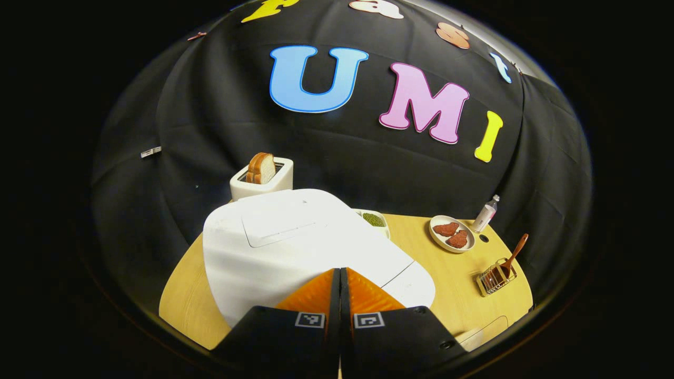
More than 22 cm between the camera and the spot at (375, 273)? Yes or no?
No.
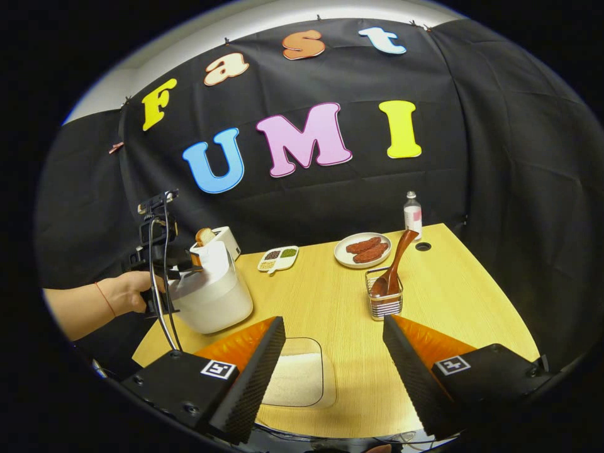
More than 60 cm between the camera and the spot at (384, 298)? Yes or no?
No.
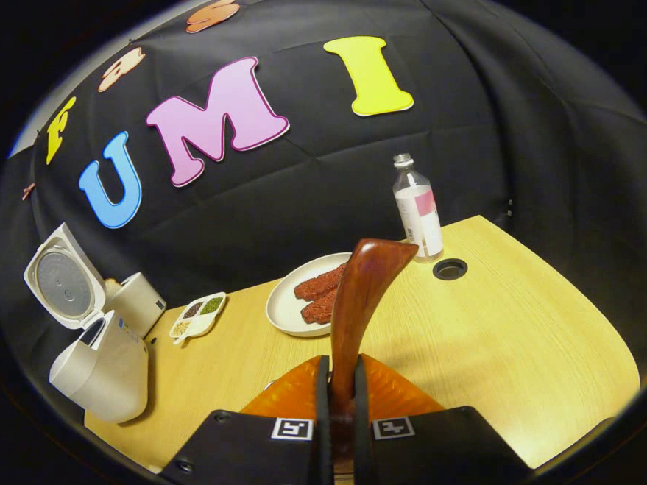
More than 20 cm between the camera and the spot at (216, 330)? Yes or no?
Yes.
